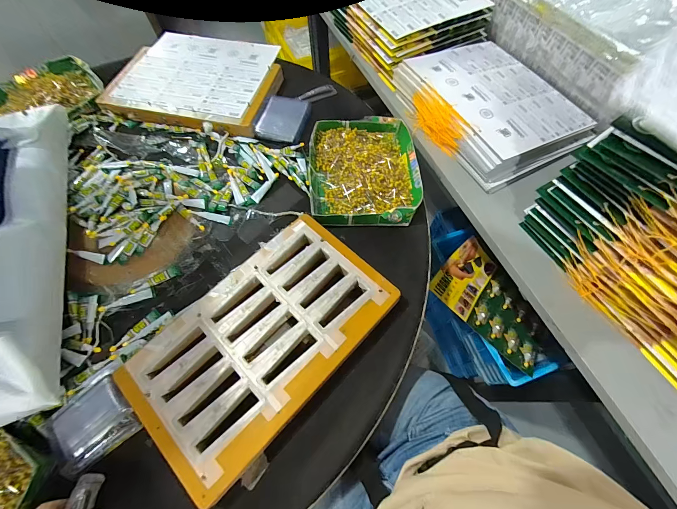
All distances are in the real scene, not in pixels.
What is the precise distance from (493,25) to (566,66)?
22.9cm

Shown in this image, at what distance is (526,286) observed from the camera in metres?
0.524

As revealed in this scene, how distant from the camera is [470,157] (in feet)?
1.970

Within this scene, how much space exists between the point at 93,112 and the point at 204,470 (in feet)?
2.799

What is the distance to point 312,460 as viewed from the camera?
16.82 inches

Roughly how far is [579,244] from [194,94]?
853mm

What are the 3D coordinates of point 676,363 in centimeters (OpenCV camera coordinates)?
(49.4, 16.0, 44.2)

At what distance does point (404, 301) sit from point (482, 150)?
1.084ft

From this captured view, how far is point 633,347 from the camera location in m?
0.468

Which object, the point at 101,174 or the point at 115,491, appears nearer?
the point at 115,491

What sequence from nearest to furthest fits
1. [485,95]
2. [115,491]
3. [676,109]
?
[676,109] → [115,491] → [485,95]

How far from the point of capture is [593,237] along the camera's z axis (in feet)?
1.493

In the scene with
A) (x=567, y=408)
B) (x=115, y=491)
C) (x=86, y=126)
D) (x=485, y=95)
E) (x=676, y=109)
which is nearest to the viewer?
(x=676, y=109)

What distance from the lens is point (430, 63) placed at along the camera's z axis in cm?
69.1

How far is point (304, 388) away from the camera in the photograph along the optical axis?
0.426 metres

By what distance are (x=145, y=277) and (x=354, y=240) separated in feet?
1.257

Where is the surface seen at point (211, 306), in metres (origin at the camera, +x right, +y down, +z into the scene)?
(-0.203, 0.083, 0.482)

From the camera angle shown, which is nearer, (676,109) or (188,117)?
(676,109)

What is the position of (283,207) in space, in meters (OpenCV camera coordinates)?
(-0.110, -0.095, 0.608)

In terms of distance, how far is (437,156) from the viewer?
654 millimetres

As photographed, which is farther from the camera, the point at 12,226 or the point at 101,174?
the point at 101,174

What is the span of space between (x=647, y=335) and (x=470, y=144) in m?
0.420

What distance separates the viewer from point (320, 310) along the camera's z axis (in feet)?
1.559
